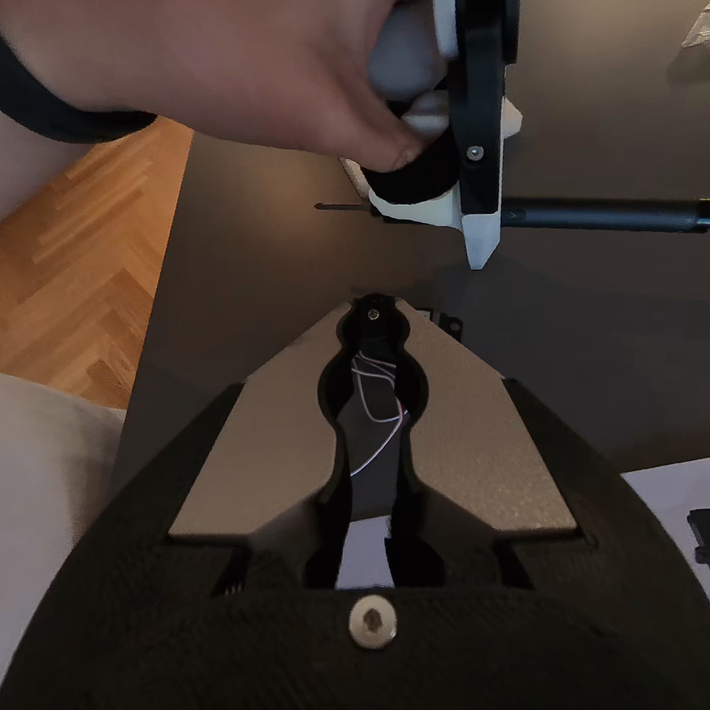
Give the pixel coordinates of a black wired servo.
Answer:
(375, 351)

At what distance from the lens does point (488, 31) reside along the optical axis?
0.104 metres

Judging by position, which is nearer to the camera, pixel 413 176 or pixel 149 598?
pixel 149 598

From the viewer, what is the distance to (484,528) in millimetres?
65

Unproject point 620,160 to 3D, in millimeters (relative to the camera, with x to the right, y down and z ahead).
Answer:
(167, -122, 240)

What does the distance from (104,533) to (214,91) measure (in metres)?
0.120

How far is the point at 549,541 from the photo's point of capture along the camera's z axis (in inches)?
2.48

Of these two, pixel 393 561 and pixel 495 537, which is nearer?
pixel 495 537

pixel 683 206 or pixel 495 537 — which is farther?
pixel 683 206

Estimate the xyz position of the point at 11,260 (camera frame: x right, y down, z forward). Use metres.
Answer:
(-1.459, -0.411, 1.844)

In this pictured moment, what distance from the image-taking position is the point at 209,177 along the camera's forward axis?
0.300 m

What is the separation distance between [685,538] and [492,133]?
17.8 cm

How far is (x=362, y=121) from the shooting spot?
135 millimetres

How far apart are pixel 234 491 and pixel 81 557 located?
0.89 inches

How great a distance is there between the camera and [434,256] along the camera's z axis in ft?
0.786

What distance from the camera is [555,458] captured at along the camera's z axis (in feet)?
0.246

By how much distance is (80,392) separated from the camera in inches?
60.00

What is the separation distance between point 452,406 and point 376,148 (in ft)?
0.329
